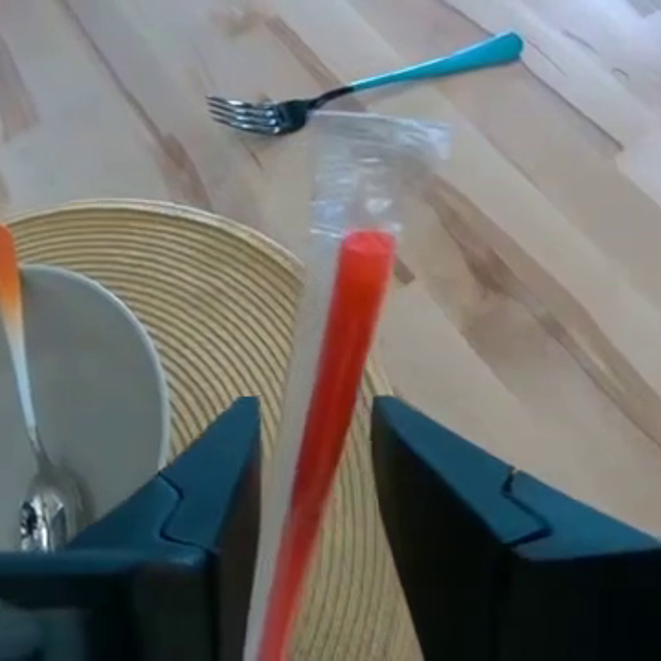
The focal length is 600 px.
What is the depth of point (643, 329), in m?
0.294
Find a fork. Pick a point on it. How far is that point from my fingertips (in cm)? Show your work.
Where the fingertips would meet: pixel (330, 428), depth ~ 10.9 cm
Fork: pixel (268, 118), depth ~ 37.6 cm
Ahead = object depth - fingertip depth = 37.6 - 10.9 = 26.7 cm
Right of the fingertips ~ -1.3 cm
Down from the fingertips ~ -14.9 cm
Distance = sqrt(ahead**2 + right**2 + down**2) = sqrt(26.7**2 + (-1.3)**2 + (-14.9)**2) = 30.6 cm
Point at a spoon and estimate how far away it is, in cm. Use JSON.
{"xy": [52, 504], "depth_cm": 28.1}
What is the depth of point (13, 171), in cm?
39.3
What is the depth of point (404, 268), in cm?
32.5
